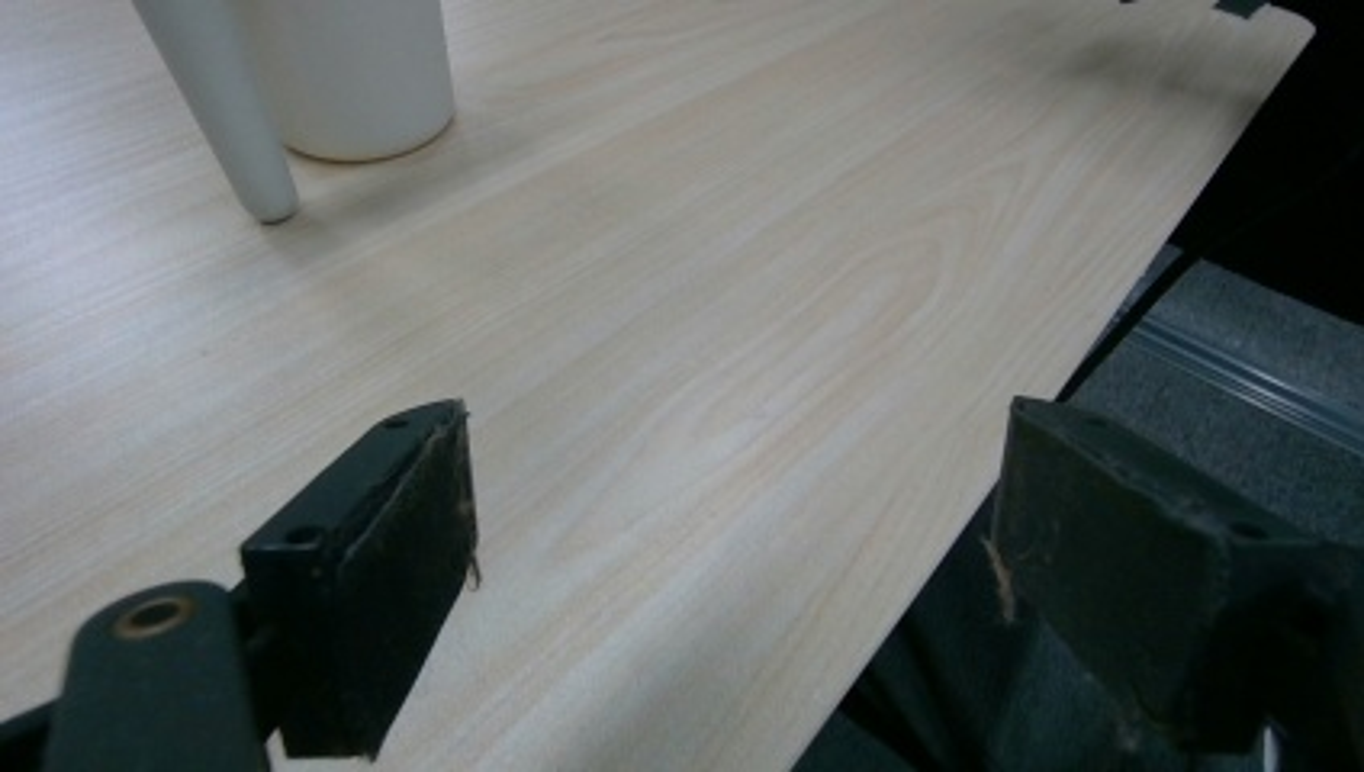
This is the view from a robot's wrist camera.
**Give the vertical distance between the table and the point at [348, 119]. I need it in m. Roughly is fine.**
Roughly 0.02 m.

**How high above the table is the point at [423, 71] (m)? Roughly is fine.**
Roughly 0.03 m.

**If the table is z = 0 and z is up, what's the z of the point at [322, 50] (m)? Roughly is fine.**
Roughly 0.04 m.

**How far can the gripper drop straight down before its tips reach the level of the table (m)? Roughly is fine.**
Roughly 0.06 m.

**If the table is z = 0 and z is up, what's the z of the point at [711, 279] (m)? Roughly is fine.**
Roughly 0.00 m.

